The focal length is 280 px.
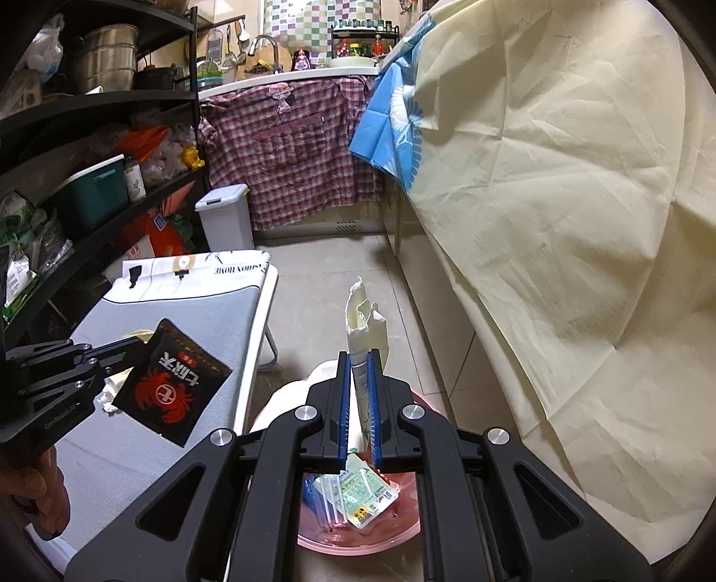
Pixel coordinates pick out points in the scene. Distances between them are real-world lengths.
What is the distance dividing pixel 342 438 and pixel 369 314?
0.219 feet

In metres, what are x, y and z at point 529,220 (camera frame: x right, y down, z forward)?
(0.132, -0.056, 0.177)

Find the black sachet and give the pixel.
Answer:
(173, 387)

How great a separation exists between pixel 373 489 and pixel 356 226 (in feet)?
3.819

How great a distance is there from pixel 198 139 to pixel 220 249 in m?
0.522

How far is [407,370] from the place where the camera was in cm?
70.7

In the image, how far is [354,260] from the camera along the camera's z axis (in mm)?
1173

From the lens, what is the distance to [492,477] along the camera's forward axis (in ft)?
0.165

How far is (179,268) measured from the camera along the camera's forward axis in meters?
0.515

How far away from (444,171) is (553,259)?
9.06 inches

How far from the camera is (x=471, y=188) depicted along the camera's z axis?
270mm

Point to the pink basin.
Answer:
(358, 540)

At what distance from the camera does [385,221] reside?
1.162 meters

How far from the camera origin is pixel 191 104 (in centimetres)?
83.9

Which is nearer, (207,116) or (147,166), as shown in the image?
(147,166)

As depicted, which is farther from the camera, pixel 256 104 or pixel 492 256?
pixel 256 104

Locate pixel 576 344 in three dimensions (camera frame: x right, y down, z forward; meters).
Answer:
(0.136, 0.032, 0.129)

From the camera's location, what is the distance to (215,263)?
1.723ft
